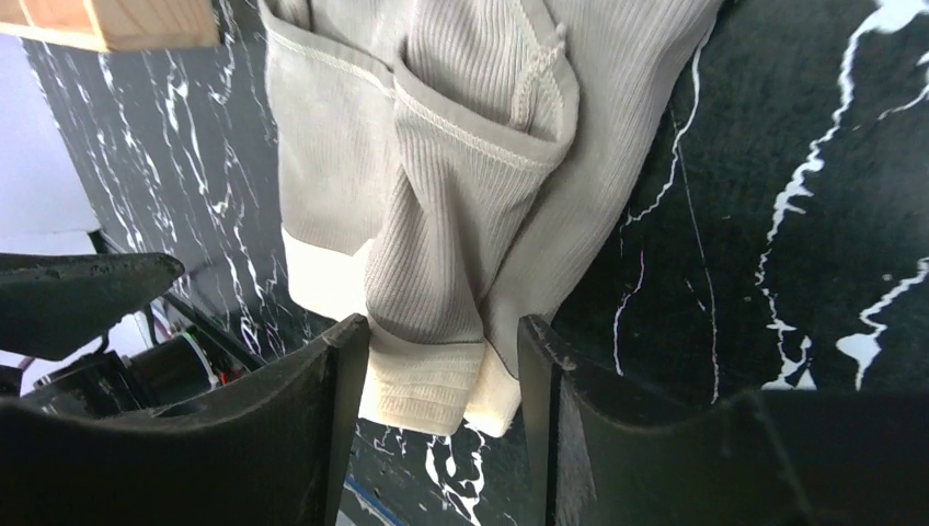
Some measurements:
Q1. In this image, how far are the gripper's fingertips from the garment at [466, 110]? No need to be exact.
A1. about 0.07 m

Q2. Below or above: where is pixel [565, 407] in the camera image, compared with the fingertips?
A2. below

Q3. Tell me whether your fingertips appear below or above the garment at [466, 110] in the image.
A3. below

